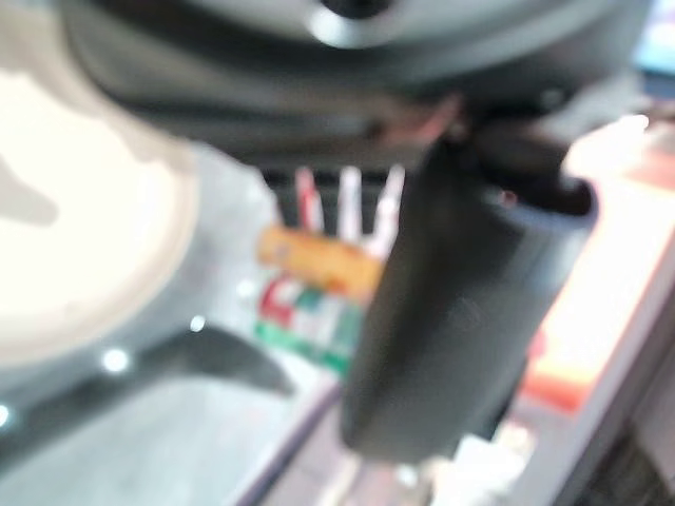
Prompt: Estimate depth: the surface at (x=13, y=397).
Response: 19 centimeters.

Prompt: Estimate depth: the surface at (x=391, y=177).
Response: 14 centimeters.

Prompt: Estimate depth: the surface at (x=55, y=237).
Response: 18 centimeters.

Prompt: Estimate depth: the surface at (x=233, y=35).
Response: 4 centimeters.

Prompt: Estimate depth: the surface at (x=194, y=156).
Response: 25 centimeters.

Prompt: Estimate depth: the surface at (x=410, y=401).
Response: 7 centimeters.

